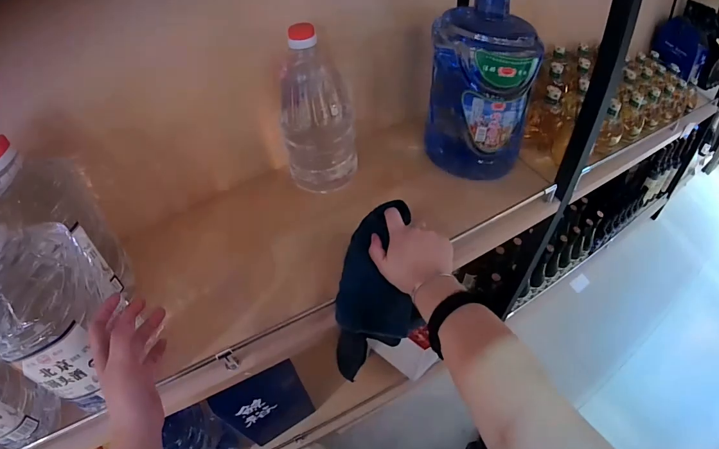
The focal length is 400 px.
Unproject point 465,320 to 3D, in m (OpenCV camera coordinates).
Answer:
(0.101, 0.090, 0.357)

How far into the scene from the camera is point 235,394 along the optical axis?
63.0cm

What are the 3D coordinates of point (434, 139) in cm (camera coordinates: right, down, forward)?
(13.3, -15.1, 67.9)

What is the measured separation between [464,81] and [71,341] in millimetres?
598

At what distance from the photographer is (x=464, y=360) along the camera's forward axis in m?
0.322

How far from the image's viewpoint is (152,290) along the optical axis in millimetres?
547

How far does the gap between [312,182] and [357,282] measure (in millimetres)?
253

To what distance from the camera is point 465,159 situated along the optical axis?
0.696 m

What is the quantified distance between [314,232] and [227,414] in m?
0.395

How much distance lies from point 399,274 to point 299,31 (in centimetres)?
34.9

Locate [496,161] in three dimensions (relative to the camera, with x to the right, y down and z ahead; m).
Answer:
(0.255, -0.121, 0.702)

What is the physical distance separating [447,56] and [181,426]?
0.796 metres

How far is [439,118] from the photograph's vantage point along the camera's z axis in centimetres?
64.4

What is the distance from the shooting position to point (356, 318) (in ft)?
1.560

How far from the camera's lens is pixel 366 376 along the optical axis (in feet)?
3.171

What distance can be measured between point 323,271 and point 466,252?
0.756 ft

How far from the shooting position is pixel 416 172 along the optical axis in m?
0.711

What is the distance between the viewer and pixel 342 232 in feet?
1.987
